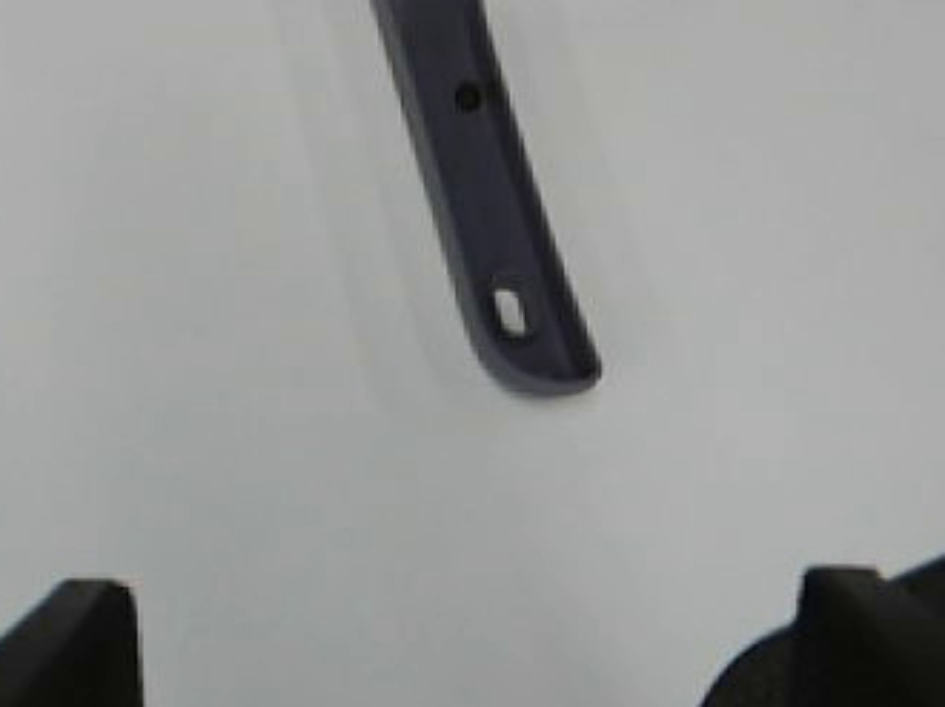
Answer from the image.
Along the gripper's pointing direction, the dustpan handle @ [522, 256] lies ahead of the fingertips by 24.8 centimeters.
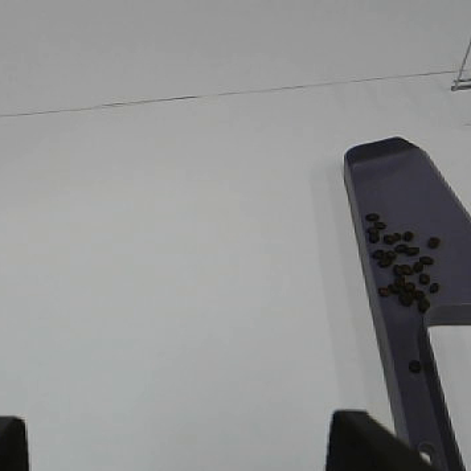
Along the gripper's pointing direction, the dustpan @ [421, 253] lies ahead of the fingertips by 34.0 centimeters.
